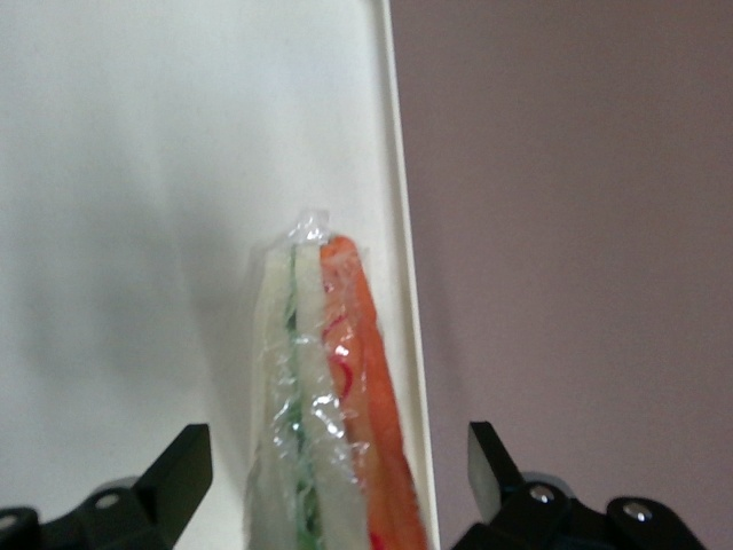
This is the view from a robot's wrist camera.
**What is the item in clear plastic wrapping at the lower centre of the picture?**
A wrapped sandwich

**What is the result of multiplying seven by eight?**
Seven multiplied by eight equals fifty-six.

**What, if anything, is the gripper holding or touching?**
The gripper does not appear to be holding or touching anything.

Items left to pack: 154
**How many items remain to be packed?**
154 items

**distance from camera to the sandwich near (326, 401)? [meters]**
Somewhere near 0.144 m.

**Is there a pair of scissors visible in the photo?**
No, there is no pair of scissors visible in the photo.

